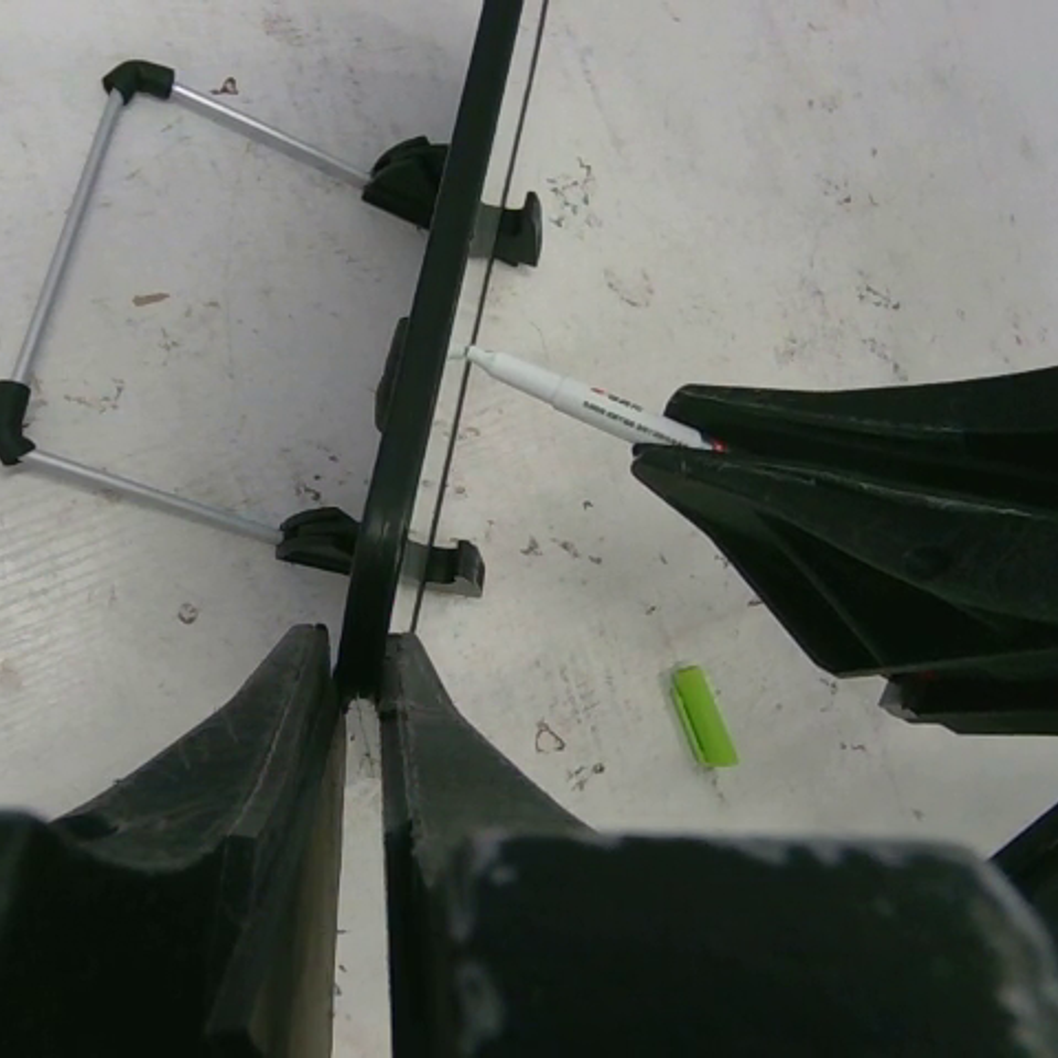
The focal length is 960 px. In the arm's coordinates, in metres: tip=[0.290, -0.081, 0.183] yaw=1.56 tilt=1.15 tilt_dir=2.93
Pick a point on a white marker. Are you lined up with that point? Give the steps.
White marker: pixel (600, 408)
Going straight down, the gripper lands at: (161, 702)
Error right in the picture ≈ 0.097 m
Error up in the picture ≈ 0.078 m
Picture right, in the arm's axes = (cos(yaw), sin(yaw)) = (cos(1.56), sin(1.56)) = (0.011, 1.000)
Picture up, in the arm's axes = (-sin(yaw), cos(yaw)) = (-1.000, 0.011)
Move = error right × picture right + error up × picture up = 0.097 × (0.011, 1.000) + 0.078 × (-1.000, 0.011) = (-0.077, 0.098) m
Target = tip + move = (0.290, -0.081) + (-0.077, 0.098) = (0.213, 0.017) m
Length of the move = √((-0.077)² + 0.098²) = 0.125 m
Lined up (within 0.02 m)? 0.125 ≥ 0.02, so no
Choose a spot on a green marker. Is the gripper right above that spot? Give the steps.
Green marker: pixel (710, 748)
Going straight down, the gripper lands at: (161, 702)
Error right in the picture ≈ 0.214 m
Error up in the picture ≈ -0.012 m
Picture right, in the arm's axes = (cos(yaw), sin(yaw)) = (cos(1.56), sin(1.56)) = (0.011, 1.000)
Picture up, in the arm's axes = (-sin(yaw), cos(yaw)) = (-1.000, 0.011)
Move = error right × picture right + error up × picture up = 0.214 × (0.011, 1.000) + (-0.012) × (-1.000, 0.011) = (0.014, 0.214) m
Target = tip + move = (0.290, -0.081) + (0.014, 0.214) = (0.304, 0.133) m
Length of the move = √(0.014² + 0.214²) = 0.214 m
Lined up (within 0.02 m)? 0.214 ≥ 0.02, so no
